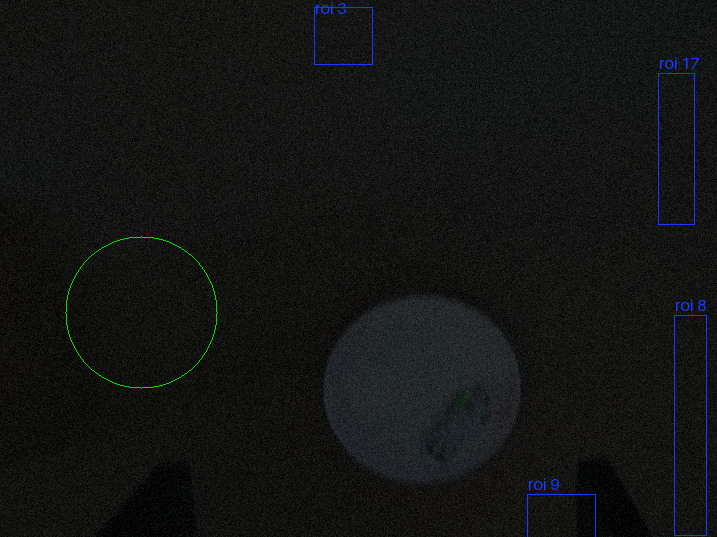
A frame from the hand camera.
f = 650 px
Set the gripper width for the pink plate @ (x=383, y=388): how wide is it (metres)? 0.186 m
